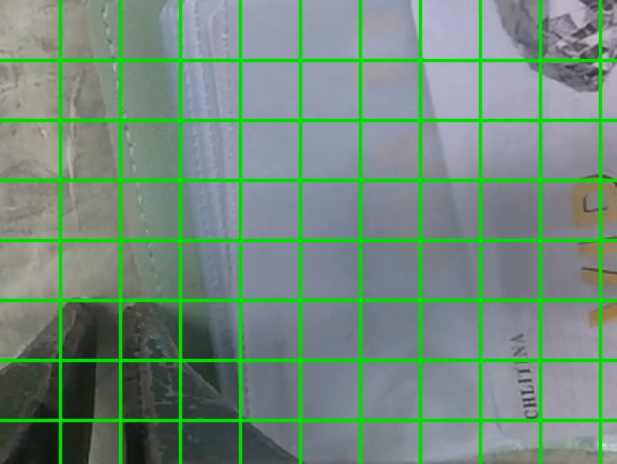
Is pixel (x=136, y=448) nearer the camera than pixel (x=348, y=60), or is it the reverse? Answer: pixel (x=136, y=448)
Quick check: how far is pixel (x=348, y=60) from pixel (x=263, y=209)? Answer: approximately 2.8cm
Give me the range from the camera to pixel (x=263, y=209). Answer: approximately 13.3cm
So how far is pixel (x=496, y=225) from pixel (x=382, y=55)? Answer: approximately 3.4cm
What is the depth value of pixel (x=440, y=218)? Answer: approximately 13.7cm
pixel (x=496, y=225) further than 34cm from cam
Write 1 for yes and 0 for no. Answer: 0
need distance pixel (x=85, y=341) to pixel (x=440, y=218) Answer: approximately 6.3cm
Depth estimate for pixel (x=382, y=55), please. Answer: approximately 12.8cm
